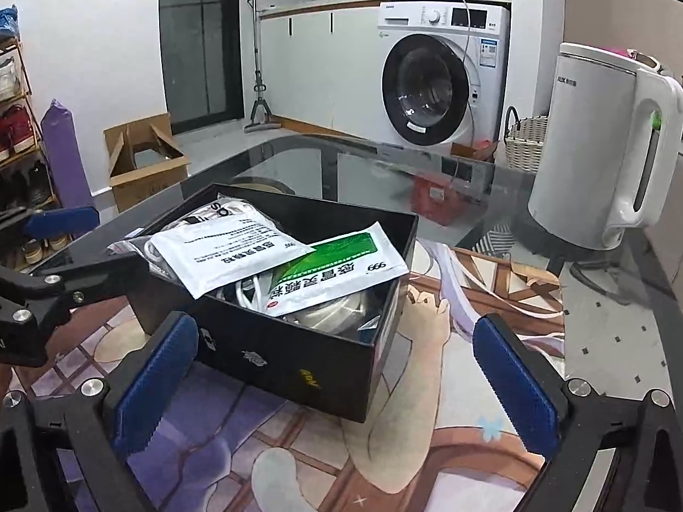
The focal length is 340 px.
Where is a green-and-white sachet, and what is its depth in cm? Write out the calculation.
Location: (342, 268)
Edges: (272, 288), (395, 247)
Size in pixels = √((395 − 272)² + (288 − 247)²) = 130 px
Physical size ≈ 7.2 cm
Distance from the camera = focal length × physical size ÷ size in pixels = 340 × 7.2 ÷ 130 = 18.8 cm
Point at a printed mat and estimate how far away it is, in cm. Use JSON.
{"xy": [429, 472], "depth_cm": 13.6}
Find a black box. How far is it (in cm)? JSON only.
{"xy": [297, 353], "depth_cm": 14.7}
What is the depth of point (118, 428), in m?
0.05
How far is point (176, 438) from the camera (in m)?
0.15
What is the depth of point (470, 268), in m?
0.29
